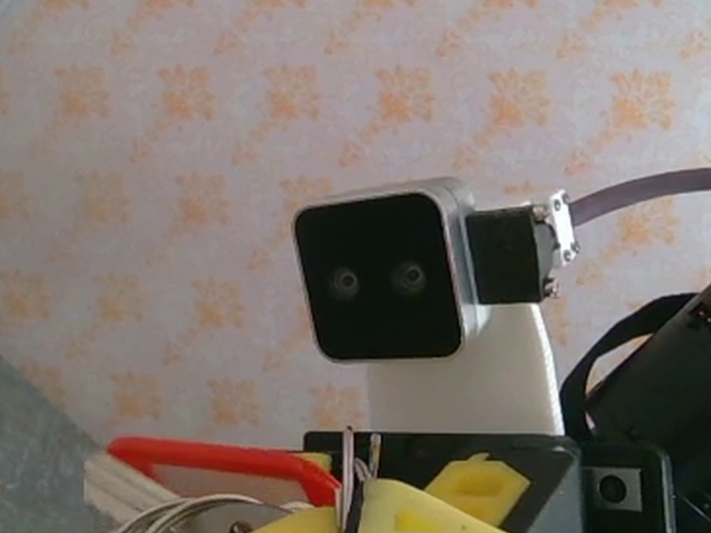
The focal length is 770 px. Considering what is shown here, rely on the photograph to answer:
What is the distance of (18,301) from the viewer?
71.8cm

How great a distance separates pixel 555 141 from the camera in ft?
2.044

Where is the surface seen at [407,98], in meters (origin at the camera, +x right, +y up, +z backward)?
(0.043, 0.139, -0.631)

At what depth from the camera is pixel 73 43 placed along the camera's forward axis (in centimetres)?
65.8

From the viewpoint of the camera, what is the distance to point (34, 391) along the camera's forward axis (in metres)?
0.674

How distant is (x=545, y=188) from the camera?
0.632 metres

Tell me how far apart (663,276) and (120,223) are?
0.470m

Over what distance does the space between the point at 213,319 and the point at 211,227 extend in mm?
84

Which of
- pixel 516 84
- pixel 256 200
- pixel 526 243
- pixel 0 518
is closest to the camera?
pixel 526 243

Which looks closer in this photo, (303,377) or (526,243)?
(526,243)

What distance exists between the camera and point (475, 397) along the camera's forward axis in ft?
0.606

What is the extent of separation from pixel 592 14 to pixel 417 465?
51.2 cm

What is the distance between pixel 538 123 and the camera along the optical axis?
62.2 cm

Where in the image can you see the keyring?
(350,453)

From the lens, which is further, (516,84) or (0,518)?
(516,84)

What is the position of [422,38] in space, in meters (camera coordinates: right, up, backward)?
(0.055, 0.186, -0.619)

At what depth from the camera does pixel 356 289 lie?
189mm

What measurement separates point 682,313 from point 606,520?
0.307ft
